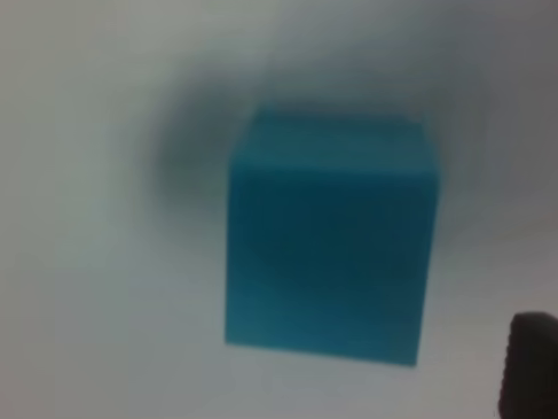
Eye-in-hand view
Question: How far should the hand move laterally to line up with the cube at (329, 235), in millimetres?
Answer: 21 millimeters to the right.

Question: As viewed from the wrist camera, by how much is the cube at (329, 235) above or below the gripper's line, in millimetres?
Answer: 13 millimeters up.

Question: Along the approach axis only, how far from the fingertips to the cube at (329, 235), in millimetres?
Answer: 21 millimeters.

